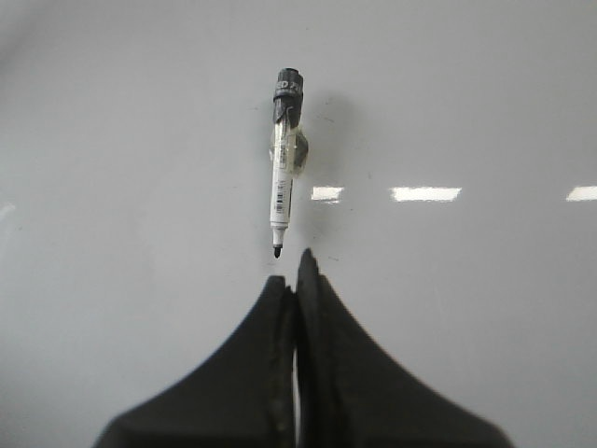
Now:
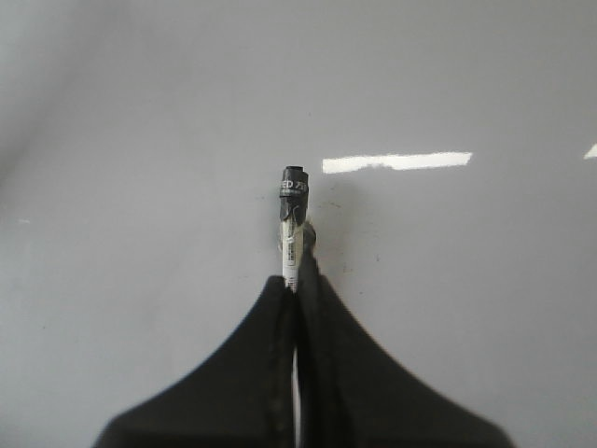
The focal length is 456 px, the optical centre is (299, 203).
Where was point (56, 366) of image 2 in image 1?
[29, 269]
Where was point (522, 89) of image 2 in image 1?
[517, 17]
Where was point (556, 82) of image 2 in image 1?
[549, 13]
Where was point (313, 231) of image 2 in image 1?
[306, 142]
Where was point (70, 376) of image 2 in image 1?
[43, 280]
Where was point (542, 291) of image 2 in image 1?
[535, 216]
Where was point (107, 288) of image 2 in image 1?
[90, 190]
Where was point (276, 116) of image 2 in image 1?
[274, 27]
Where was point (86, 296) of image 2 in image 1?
[67, 196]
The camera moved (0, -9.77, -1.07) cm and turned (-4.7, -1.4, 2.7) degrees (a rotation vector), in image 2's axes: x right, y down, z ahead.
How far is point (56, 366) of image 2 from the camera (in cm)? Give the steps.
Match in image 1: (29, 269)
Lens distortion: small
Without the rotation = (29, 269) rotated by (4.7, 1.4, -2.7) degrees = (49, 243)
Shift in y = 243 - 366 = -123 px
Pixels from centre = 243 - 203 = 40 px
Depth = (focal length * move down - pixels from centre * move ahead) / shift = (456 * (-9.77) - 40 * (-1.07)) / (-123) = (-4455.12 - (-42.8)) / (-123) = -4412.32 / (-123) = 35.9 cm
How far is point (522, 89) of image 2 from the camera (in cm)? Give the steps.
Match in image 1: (517, 17)
Lens distortion: small
Without the rotation = (517, 17) rotated by (4.7, 1.4, -2.7) degrees = (529, -42)
Shift in y = -42 - 89 = -131 px
Pixels from centre = -42 - 203 = -245 px
Depth = (focal length * move down - pixels from centre * move ahead) / shift = (456 * (-9.77) - (-245) * (-1.07)) / (-131) = (-4455.12 - 262.15) / (-131) = -4717.27 / (-131) = 36.0 cm
